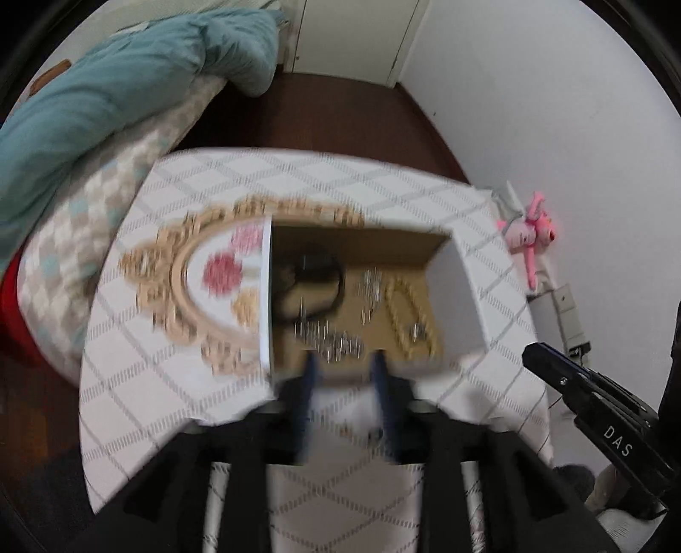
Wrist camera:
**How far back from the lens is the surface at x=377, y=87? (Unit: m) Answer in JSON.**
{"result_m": 1.655}

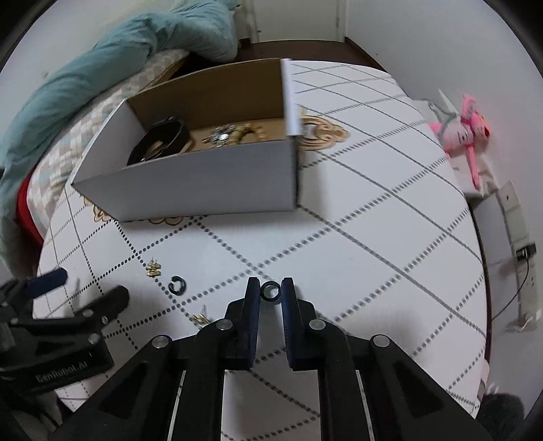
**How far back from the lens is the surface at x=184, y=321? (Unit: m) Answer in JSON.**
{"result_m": 0.130}

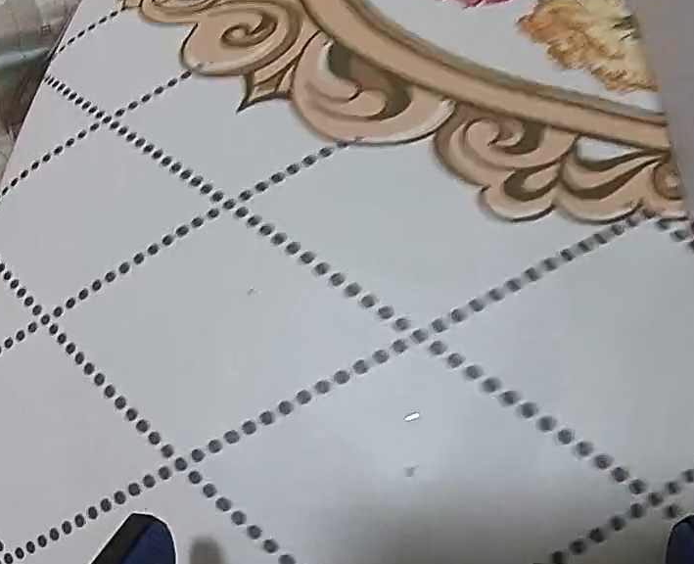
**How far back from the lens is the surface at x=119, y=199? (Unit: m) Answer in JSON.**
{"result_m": 0.168}

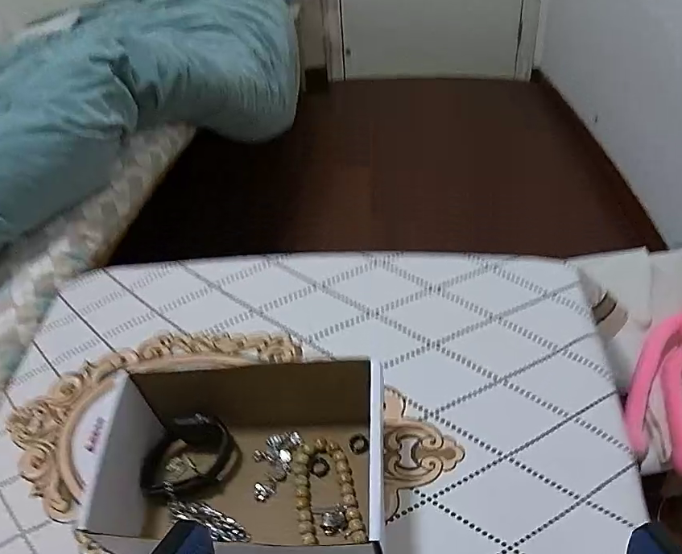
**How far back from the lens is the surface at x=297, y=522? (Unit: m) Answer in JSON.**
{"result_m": 0.295}

